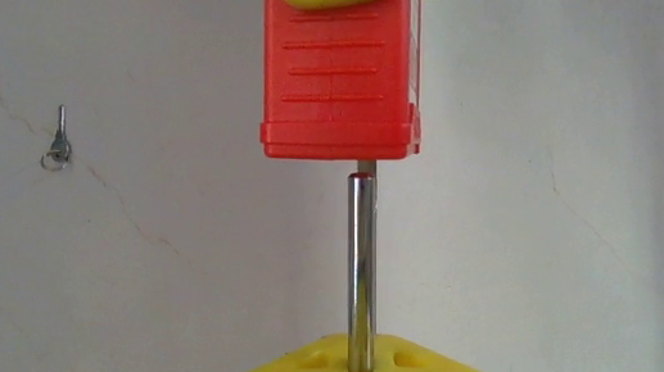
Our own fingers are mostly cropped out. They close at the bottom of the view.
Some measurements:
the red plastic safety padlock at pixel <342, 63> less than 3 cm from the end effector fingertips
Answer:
No
